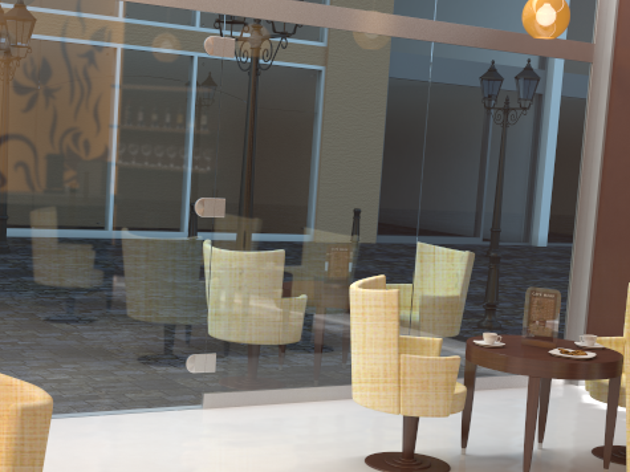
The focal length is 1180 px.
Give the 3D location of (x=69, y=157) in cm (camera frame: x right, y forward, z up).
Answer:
(-144, 688, 46)

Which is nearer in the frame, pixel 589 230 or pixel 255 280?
pixel 255 280

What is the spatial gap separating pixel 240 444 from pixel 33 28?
2646 mm

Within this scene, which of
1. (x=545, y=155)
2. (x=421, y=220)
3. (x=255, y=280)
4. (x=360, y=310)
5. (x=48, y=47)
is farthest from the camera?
(x=545, y=155)

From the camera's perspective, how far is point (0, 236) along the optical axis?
670cm

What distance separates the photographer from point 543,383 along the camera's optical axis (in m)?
7.06

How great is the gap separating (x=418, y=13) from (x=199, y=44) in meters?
1.70

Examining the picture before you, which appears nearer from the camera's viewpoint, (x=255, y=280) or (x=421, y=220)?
(x=255, y=280)

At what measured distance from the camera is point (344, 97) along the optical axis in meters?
7.89

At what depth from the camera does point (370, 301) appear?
618cm

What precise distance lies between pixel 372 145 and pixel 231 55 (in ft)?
4.05

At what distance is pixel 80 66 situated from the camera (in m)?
6.87

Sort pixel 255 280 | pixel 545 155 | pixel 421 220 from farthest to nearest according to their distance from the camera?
pixel 545 155 → pixel 421 220 → pixel 255 280

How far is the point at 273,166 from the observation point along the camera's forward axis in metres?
7.65

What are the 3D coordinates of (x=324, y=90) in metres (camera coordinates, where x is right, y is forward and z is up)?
(0.06, 7.80, 0.95)

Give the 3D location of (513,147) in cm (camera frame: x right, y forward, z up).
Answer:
(146, 875, 65)

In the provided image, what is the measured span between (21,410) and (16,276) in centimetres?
396

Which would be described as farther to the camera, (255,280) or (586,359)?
(255,280)

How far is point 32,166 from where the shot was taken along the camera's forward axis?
6.76 m

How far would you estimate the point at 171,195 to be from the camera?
727cm

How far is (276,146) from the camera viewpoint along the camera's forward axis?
7.64 metres

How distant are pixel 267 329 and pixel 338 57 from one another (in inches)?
73.1

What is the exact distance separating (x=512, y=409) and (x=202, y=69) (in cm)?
319
